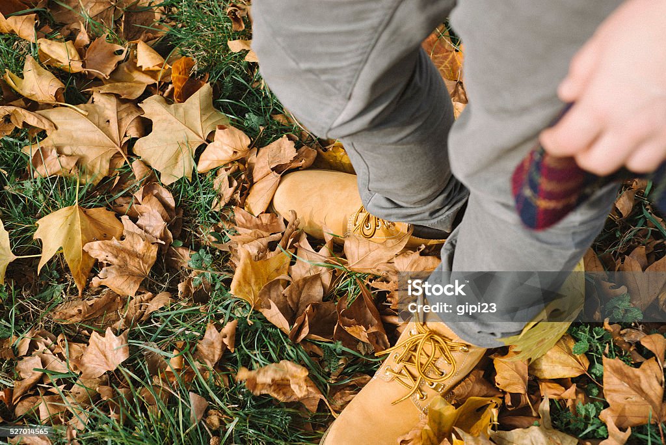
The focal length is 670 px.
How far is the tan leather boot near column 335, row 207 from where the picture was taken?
It's 0.931 m away.
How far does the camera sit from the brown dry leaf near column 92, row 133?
It's roughly 1.030 m from the lens.
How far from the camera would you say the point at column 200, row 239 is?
Somewhere near 0.980 m.
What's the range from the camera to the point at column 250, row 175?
Estimated at 1.005 m.
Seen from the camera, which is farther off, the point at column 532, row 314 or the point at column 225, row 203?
It's the point at column 225, row 203.
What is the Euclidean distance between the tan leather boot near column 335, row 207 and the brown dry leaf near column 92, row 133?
The distance is about 0.404 m.
